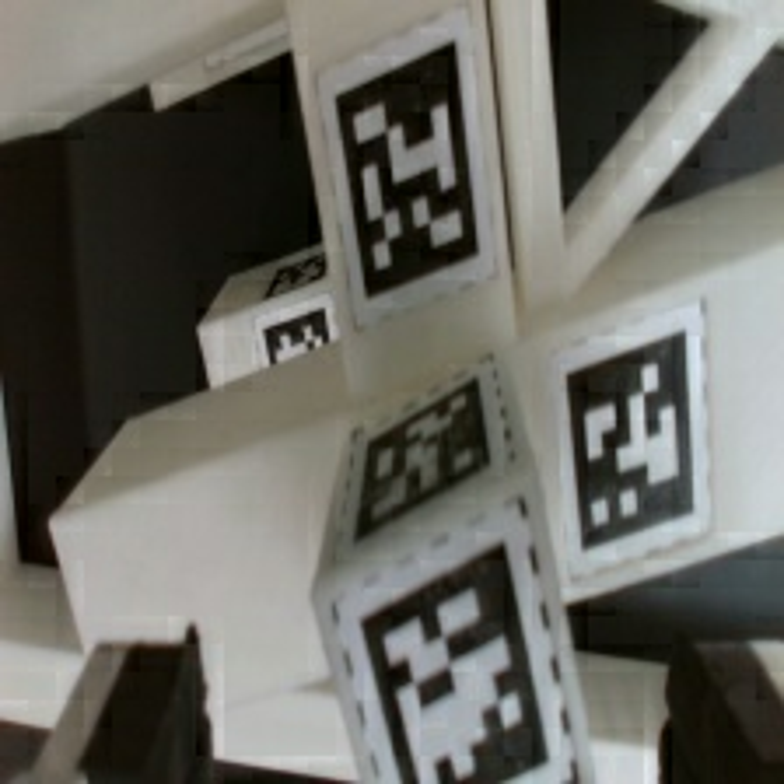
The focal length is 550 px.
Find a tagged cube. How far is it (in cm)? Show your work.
Location: (446, 631)
Edges: (321, 617), (550, 567)
Span in the image = √((550 - 321)² + (617 - 567)²) = 234 px
Real span ≈ 3.0 cm
Distance = focal length × real span / span in the image = 550 × 3.0 / 234 = 7.1 cm
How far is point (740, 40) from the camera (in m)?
0.095
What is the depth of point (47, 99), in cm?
9.2
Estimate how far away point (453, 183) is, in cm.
9.2
